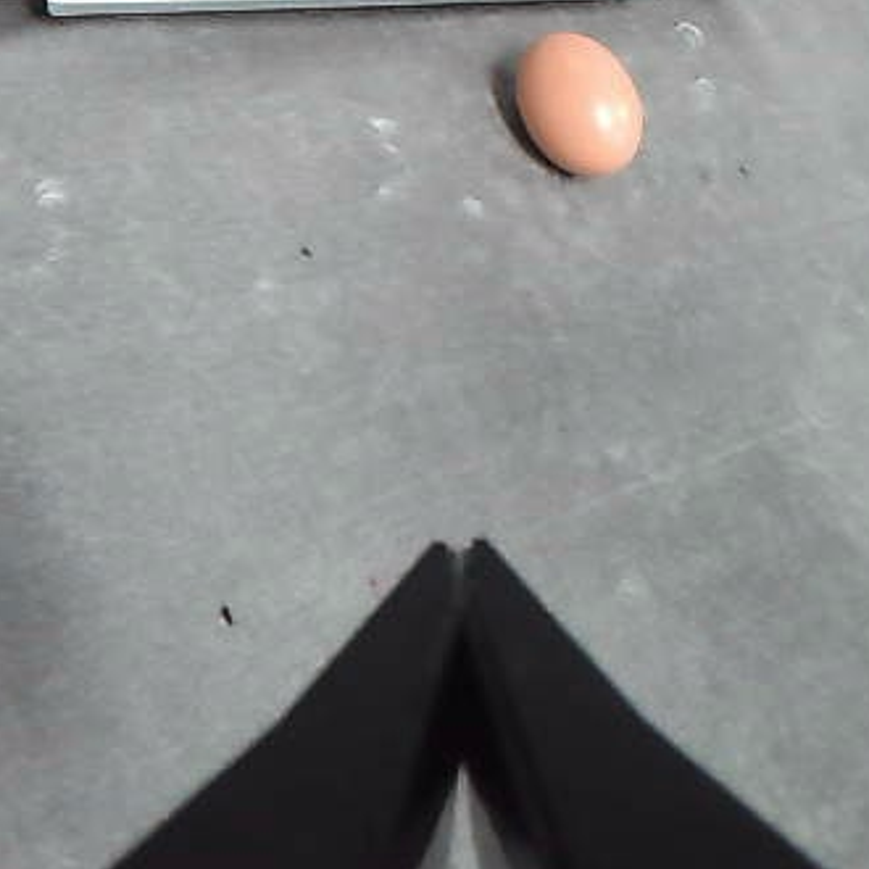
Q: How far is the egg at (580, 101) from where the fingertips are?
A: It measures 34.1 centimetres.
